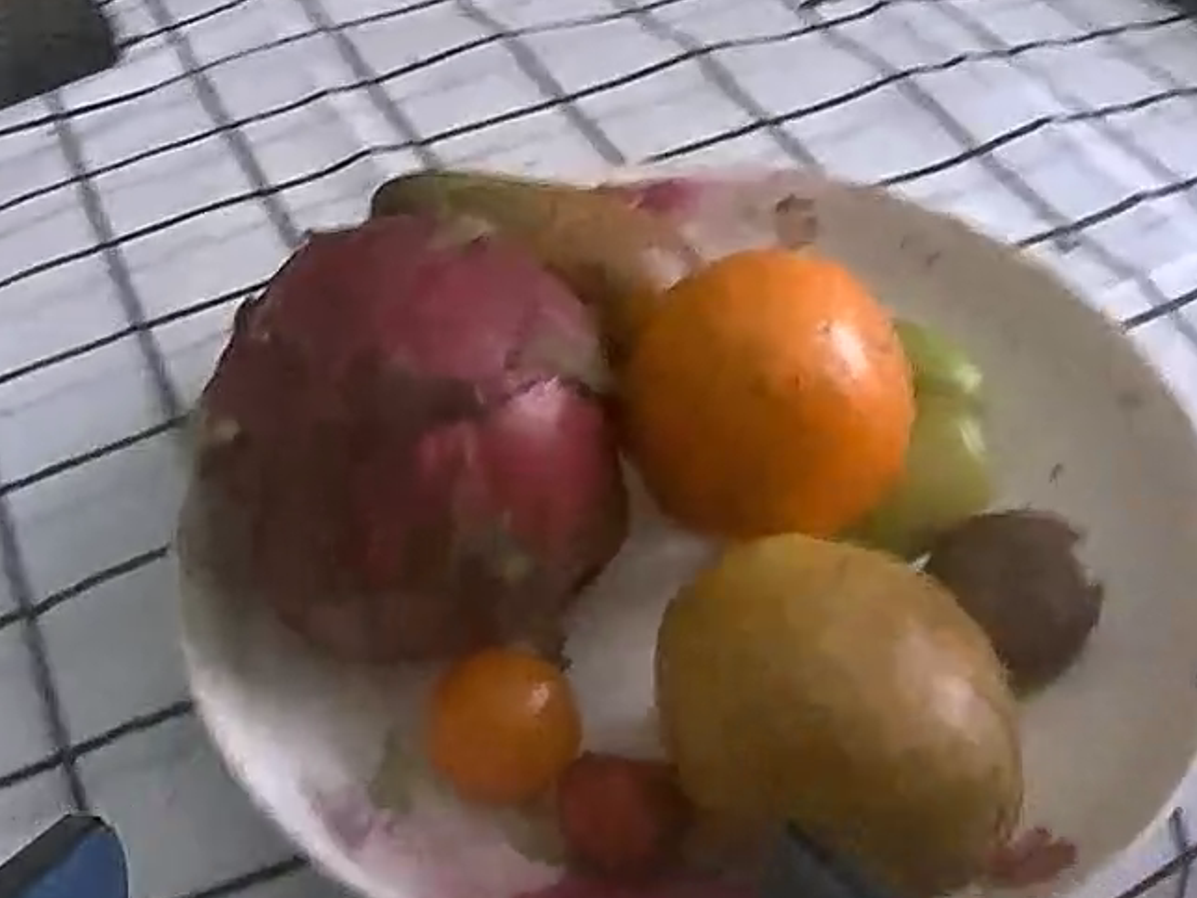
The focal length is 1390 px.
The dragon fruit is approximately 7.0cm in width.
In this image, the depth of the stained white plate is roughly 26.5cm.
From the viewpoint of this photo, the dragon fruit is 21.2cm away.
